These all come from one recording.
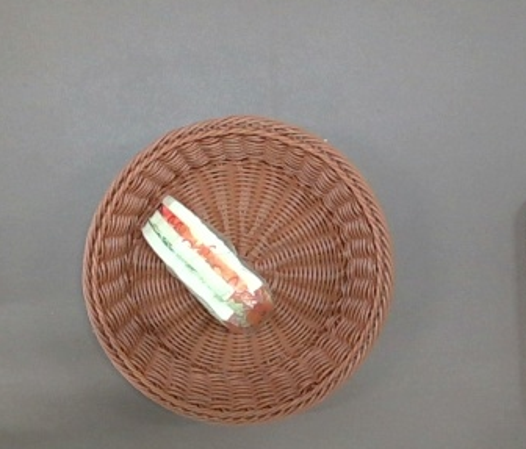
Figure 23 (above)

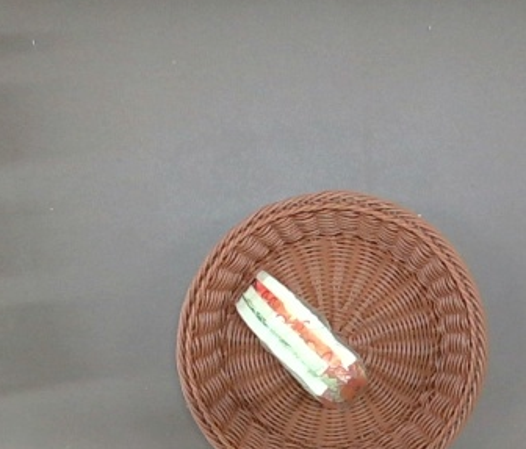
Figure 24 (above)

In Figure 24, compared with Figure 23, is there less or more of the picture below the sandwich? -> Less
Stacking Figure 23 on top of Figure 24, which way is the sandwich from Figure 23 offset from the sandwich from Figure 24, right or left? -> Left
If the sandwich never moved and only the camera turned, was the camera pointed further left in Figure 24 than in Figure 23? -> Yes
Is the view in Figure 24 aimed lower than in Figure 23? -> No
